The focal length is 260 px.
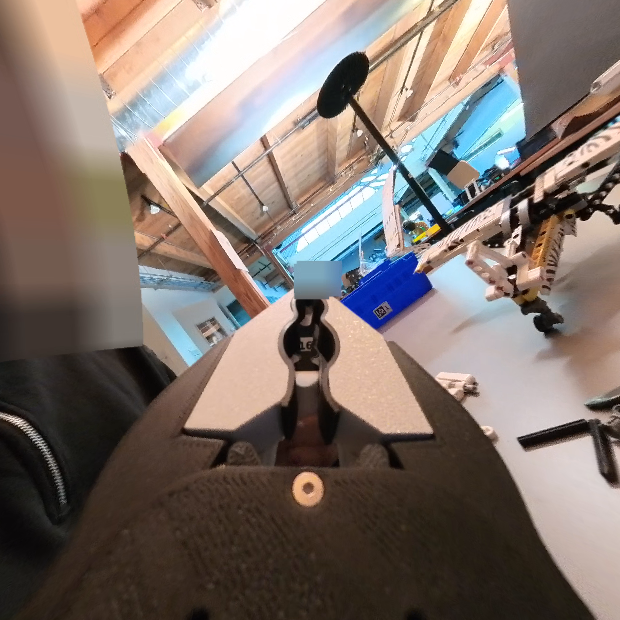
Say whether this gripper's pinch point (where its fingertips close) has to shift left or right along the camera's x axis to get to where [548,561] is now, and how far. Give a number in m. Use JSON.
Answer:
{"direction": "right", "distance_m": 0.041}

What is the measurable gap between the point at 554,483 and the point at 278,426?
0.437 feet

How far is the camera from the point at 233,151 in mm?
2355

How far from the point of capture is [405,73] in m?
4.57

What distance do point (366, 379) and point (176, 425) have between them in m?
0.05

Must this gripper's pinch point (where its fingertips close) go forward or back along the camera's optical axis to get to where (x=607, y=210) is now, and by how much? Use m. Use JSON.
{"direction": "forward", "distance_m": 0.106}

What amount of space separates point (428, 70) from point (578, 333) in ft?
22.95

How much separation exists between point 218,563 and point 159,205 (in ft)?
14.05

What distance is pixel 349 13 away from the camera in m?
2.23

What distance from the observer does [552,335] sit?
0.20 metres

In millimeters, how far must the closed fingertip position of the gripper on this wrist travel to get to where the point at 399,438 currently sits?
103

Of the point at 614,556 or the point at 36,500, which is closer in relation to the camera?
the point at 614,556

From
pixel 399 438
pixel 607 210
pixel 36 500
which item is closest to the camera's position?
pixel 399 438

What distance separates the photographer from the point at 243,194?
193.30 inches

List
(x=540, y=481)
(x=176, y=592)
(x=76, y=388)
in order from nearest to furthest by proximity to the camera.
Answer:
(x=176, y=592), (x=540, y=481), (x=76, y=388)

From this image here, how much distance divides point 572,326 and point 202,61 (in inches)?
98.64

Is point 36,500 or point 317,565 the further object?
point 36,500

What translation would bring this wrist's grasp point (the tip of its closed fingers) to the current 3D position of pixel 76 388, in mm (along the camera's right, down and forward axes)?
(-211, 86, 82)

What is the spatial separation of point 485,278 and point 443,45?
6715 millimetres

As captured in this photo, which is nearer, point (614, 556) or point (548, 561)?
point (548, 561)

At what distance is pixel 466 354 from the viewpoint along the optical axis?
0.850ft

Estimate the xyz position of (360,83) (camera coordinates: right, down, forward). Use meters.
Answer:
(0.341, -1.538, 1.764)

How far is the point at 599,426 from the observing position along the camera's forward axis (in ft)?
0.39

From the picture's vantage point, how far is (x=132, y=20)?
197.7cm

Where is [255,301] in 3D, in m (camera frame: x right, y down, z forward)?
(-0.444, -0.073, 2.137)

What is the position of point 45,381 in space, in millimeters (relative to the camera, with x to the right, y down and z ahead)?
(-223, 60, 220)

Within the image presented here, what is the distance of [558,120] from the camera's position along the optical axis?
1.268 feet
